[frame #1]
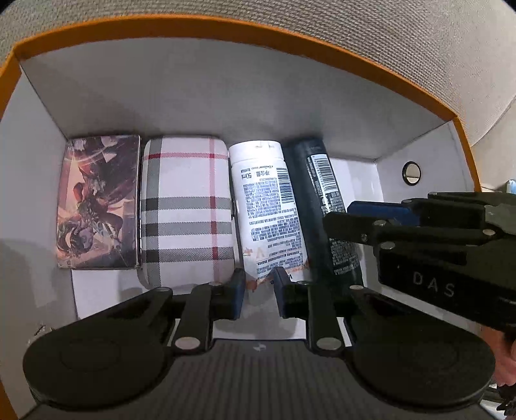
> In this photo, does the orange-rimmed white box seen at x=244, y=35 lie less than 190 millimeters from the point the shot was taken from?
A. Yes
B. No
A
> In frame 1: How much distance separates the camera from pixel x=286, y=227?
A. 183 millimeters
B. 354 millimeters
A
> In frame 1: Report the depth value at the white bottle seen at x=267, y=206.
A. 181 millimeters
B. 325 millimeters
A
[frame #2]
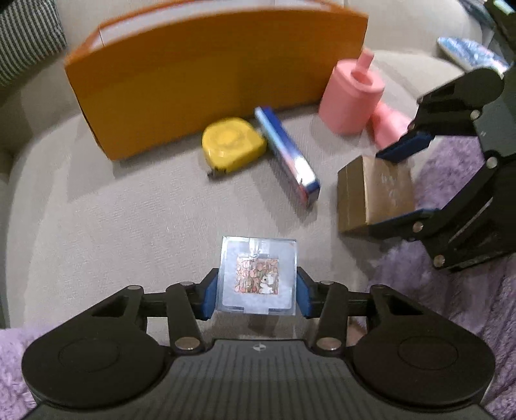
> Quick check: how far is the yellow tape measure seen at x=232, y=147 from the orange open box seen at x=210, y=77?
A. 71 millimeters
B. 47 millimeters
A
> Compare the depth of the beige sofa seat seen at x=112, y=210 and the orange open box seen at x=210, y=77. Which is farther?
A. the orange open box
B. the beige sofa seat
B
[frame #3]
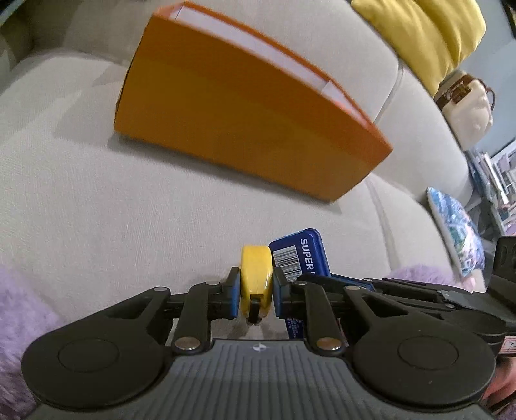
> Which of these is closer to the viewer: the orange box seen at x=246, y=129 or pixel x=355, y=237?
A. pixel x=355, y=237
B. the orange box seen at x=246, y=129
B
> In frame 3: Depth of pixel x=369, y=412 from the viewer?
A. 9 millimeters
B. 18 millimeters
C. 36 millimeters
C
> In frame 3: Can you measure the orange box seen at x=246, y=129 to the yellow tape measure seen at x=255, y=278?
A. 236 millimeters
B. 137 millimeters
B
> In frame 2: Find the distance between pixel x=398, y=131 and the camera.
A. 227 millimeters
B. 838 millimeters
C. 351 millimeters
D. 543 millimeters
A
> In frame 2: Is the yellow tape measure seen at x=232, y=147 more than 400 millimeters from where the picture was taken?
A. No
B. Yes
A
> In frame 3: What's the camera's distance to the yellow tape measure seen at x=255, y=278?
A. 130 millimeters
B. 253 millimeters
A
